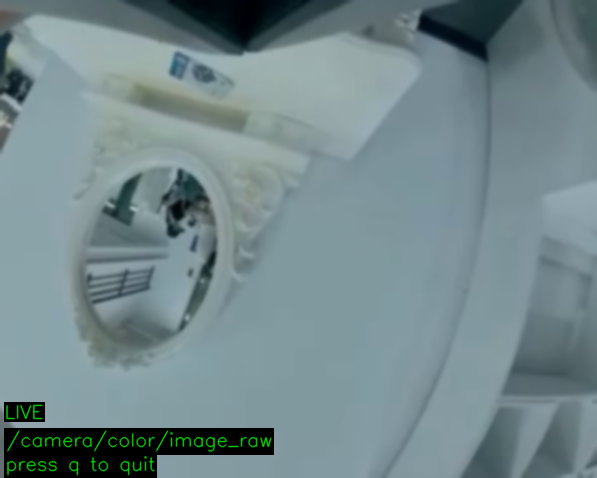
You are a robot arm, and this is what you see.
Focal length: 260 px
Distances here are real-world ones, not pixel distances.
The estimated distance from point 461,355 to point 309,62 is 0.892 m.
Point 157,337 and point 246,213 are 0.459 m apart.
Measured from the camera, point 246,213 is 0.706 m away.
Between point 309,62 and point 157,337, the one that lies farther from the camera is point 157,337.
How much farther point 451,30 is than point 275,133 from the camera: 0.274 m.
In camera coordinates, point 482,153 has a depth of 0.844 m.
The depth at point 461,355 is 0.751 m.
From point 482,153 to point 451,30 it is 0.585 m.
